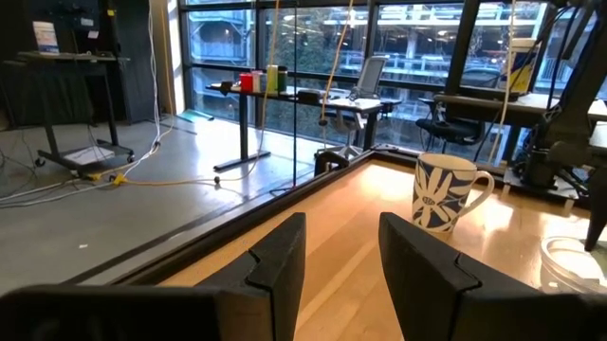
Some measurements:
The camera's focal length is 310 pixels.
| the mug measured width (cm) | 11.4 |
